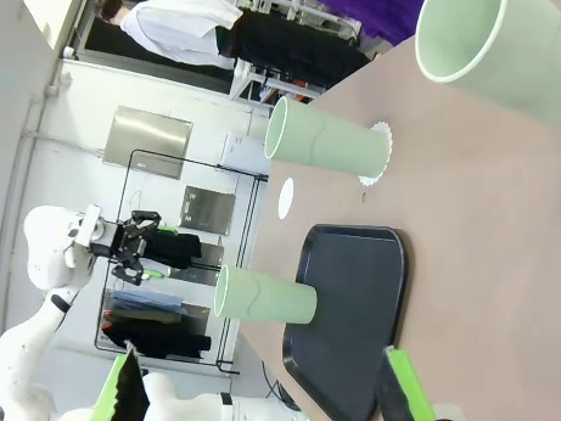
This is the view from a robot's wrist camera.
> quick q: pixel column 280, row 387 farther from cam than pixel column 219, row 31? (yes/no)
no
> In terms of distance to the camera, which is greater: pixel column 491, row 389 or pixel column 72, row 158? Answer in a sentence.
Pixel column 72, row 158, it's more distant.
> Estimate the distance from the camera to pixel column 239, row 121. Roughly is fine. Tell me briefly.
4.4 m, roughly.
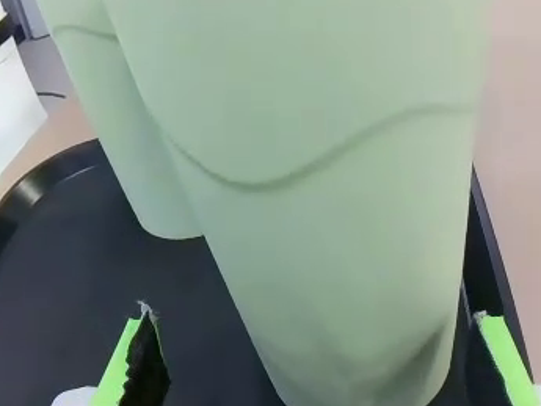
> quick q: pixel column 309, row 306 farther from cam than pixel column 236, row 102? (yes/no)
yes
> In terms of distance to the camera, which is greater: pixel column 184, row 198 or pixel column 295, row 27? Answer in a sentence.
Pixel column 184, row 198, it's more distant.
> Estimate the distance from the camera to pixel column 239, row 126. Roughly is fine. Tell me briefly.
0.1 m, roughly.
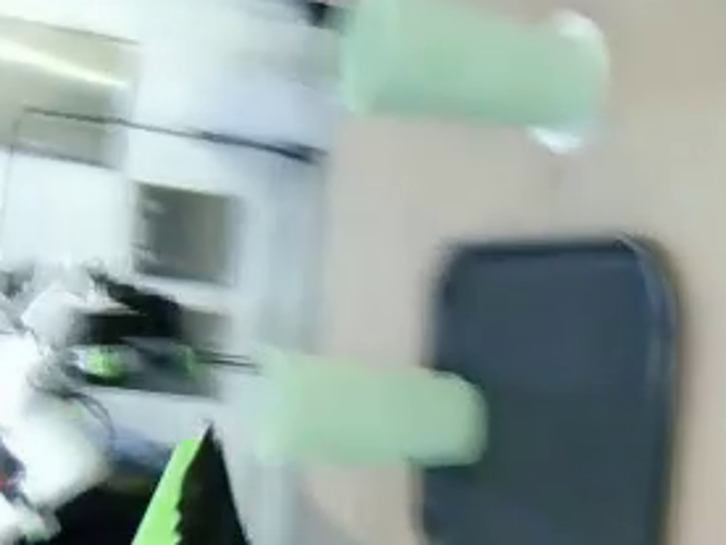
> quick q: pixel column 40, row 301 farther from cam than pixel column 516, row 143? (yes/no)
yes
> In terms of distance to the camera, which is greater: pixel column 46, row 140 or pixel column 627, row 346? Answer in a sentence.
Pixel column 46, row 140, it's more distant.
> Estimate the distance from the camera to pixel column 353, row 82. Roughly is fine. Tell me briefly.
0.6 m, roughly.
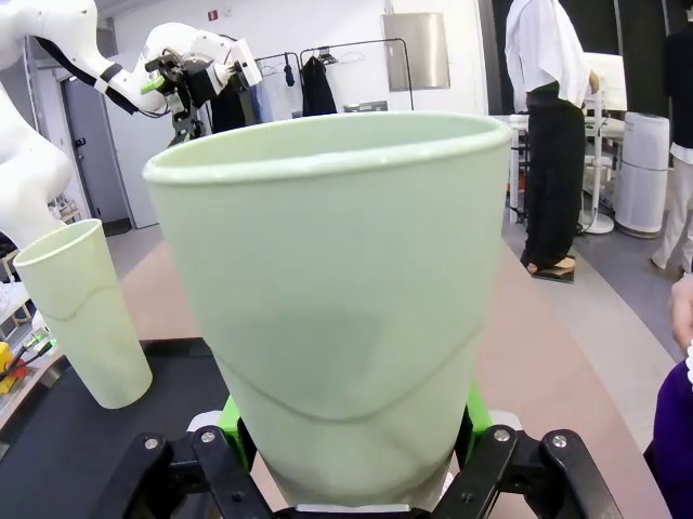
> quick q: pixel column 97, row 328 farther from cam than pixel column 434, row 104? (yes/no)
no
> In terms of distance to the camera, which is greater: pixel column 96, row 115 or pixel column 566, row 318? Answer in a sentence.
Pixel column 96, row 115, it's more distant.
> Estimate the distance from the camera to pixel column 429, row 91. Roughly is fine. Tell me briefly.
3.5 m, roughly.
